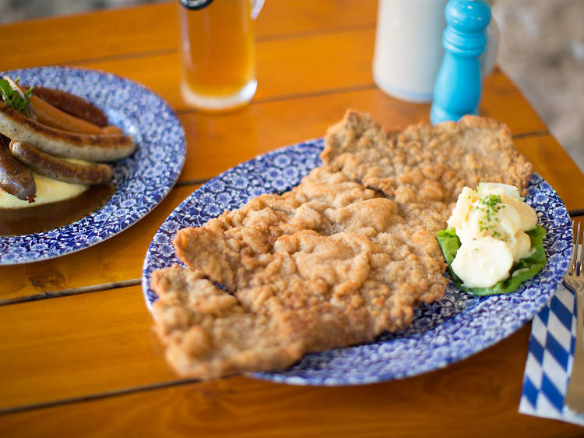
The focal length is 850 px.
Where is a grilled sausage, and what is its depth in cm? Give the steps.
Pixel: (60, 116)
Endpoints: (4, 77), (121, 132)
Size in pixels = sqrt((121 - 4)^2 + (132 - 77)^2) = 129 px
Actual size: about 11.9 cm
Distance from the camera = focal length * actual size / size in pixels = 850 * 11.9 / 129 = 78.4 cm
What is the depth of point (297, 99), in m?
0.93
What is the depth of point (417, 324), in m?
0.65
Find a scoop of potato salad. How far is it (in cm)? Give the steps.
Pixel: (490, 233)
Endpoints: (476, 287), (502, 184)
Size in pixels = sqrt((502 - 476)^2 + (287 - 184)^2) = 106 px
Actual size: about 8.3 cm
Distance from the camera = focal length * actual size / size in pixels = 850 * 8.3 / 106 = 66.6 cm
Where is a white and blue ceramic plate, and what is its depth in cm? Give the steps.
Pixel: (429, 323)
Endpoints: (161, 227), (529, 320)
Size in pixels = sqrt((529 - 161)^2 + (320 - 227)^2) = 380 px
Actual size: about 29.0 cm
Distance from the camera = focal length * actual size / size in pixels = 850 * 29.0 / 380 = 64.9 cm
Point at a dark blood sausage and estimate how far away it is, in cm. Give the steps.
Pixel: (60, 166)
Endpoints: (10, 151), (108, 180)
Size in pixels = sqrt((108 - 10)^2 + (180 - 151)^2) = 102 px
Actual size: about 9.1 cm
Distance from the camera = focal length * actual size / size in pixels = 850 * 9.1 / 102 = 75.8 cm
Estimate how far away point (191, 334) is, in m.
0.58
